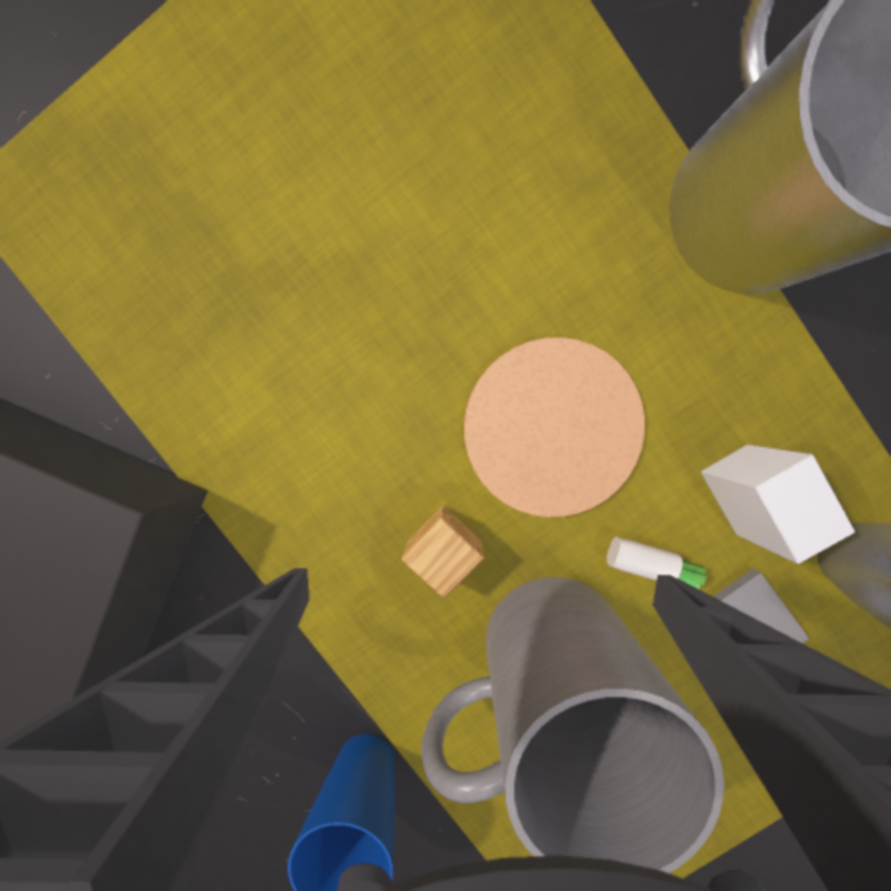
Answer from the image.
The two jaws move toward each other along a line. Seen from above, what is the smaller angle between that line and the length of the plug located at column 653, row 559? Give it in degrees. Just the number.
15
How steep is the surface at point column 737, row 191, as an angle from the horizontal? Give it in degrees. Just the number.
90
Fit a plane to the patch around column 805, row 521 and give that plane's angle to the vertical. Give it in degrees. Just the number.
90
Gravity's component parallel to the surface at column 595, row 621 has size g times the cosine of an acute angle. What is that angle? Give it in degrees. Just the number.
0
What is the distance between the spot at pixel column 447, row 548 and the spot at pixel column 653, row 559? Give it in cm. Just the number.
11.2
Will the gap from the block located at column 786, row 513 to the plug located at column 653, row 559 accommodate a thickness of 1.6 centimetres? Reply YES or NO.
YES
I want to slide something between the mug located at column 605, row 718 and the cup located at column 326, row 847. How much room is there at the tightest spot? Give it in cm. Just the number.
4.1
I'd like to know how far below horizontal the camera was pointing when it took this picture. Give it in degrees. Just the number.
84
